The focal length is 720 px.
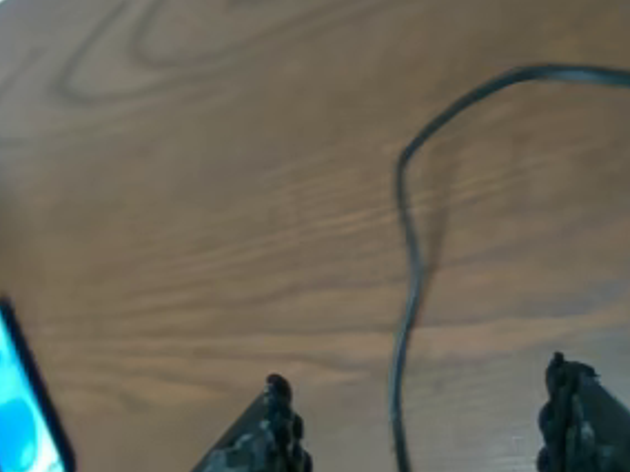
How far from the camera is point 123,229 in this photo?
1.706 feet

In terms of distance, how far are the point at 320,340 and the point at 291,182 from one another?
9.2 centimetres

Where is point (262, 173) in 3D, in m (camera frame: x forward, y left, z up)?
(0.439, 0.030, 0.038)

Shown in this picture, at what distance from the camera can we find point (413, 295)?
37.3 centimetres

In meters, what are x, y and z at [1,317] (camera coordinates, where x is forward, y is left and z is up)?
(0.598, 0.242, -0.062)

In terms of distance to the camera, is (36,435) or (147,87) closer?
(147,87)

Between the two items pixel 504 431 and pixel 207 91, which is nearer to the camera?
pixel 504 431

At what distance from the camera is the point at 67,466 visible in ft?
1.793

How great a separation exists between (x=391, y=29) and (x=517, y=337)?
17.6cm

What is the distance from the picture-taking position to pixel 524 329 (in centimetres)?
33.5

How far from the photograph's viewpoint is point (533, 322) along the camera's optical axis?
0.332m

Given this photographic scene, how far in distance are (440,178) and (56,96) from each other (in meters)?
0.345

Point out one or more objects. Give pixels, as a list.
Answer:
- cable (407,227)

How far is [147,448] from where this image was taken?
0.500 meters

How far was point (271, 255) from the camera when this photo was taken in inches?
17.09

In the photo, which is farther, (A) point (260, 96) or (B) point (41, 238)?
(B) point (41, 238)

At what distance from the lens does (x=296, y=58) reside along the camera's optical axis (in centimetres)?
42.5

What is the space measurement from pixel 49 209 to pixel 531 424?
15.81 inches
